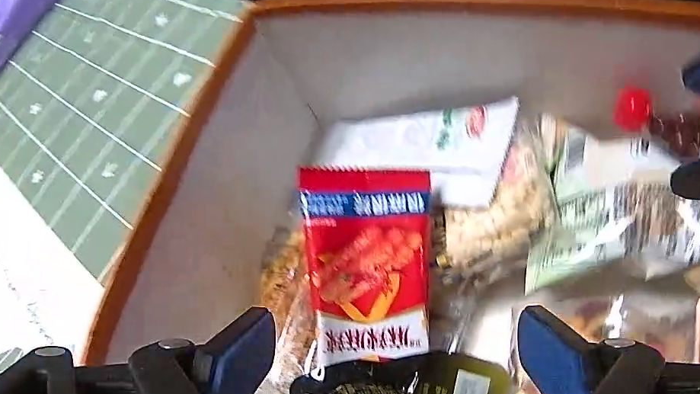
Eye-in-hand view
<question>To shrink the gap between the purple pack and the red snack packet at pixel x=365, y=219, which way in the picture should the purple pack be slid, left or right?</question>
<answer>right</answer>
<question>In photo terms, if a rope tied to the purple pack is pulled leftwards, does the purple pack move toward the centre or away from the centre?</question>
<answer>away from the centre</answer>
